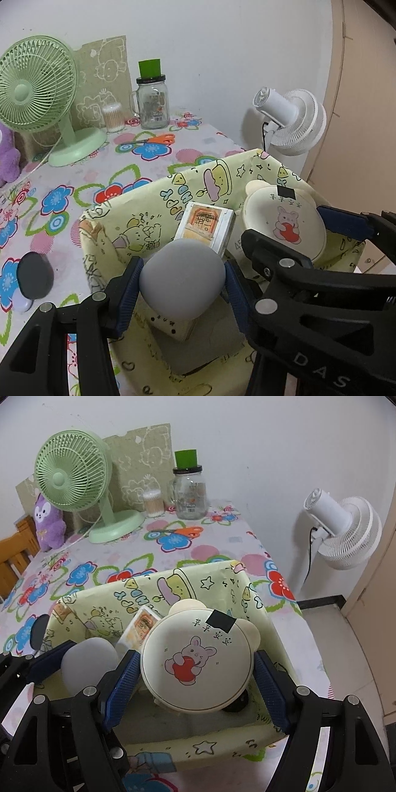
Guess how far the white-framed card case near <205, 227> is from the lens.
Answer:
About 155 millimeters.
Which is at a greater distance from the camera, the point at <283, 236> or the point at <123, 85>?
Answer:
The point at <123, 85>.
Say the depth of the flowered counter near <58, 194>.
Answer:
About 282 millimeters.
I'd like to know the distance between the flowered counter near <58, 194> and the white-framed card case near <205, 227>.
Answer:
About 298 millimeters.
